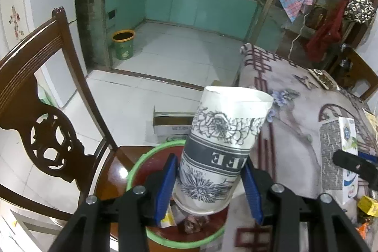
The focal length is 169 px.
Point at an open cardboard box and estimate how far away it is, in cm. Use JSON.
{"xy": [172, 126], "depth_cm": 99.0}
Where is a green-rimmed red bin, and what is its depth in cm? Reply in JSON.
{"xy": [136, 169], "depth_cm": 33.2}
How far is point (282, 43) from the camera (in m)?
1.14
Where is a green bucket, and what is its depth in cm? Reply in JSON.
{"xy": [124, 44], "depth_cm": 143.9}
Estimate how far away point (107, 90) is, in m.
1.27
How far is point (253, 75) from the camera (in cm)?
51.7
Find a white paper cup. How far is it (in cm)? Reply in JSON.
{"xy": [224, 140], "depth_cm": 9.2}
